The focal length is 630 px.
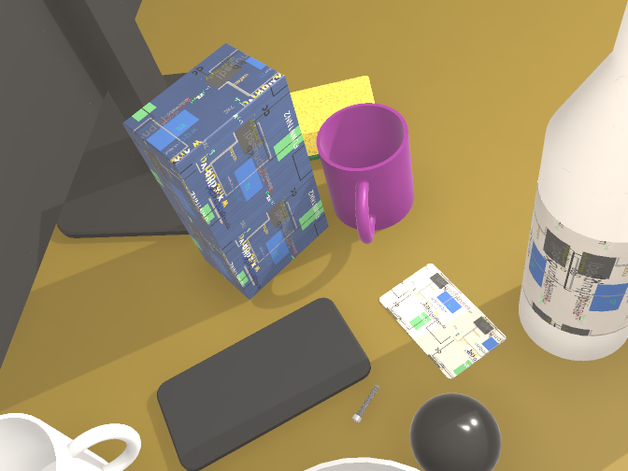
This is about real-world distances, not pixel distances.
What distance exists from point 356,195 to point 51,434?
270 mm

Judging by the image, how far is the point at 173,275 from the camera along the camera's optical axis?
56.1 cm

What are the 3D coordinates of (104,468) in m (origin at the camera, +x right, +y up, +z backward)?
(-0.149, -0.166, -0.441)

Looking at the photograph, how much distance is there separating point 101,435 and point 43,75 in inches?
10.43

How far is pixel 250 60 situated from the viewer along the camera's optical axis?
0.432 meters

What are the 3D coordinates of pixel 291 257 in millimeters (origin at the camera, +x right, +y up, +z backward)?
(-20, -19, -541)

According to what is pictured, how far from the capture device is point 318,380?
0.471 meters

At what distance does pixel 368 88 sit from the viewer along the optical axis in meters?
0.591

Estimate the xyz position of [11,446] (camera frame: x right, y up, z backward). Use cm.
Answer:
(-21.4, -15.0, -43.5)

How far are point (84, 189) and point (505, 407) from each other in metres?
0.443

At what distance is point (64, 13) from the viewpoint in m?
0.484

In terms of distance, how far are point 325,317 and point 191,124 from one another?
0.188 m

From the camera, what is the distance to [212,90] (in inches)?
16.62

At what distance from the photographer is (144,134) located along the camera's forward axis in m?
0.410

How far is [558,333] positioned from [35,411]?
1.341 ft

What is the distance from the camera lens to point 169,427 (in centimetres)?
47.1

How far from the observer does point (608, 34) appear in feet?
2.059

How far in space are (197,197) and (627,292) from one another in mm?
269
